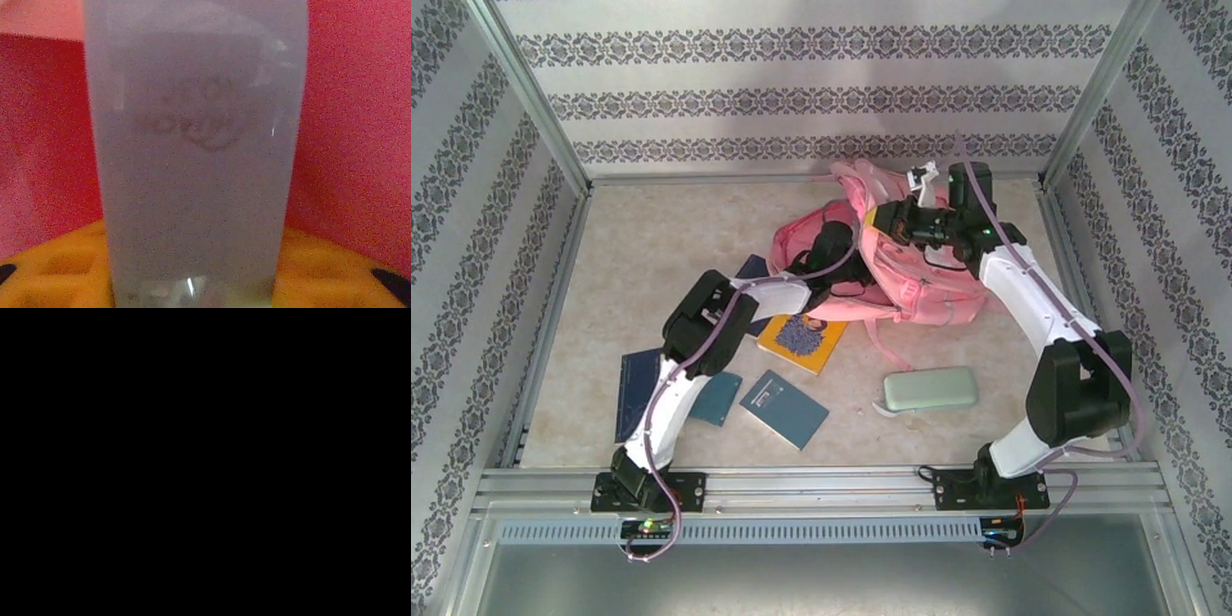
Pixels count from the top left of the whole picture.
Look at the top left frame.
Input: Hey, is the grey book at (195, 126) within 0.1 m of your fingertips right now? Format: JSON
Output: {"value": true}
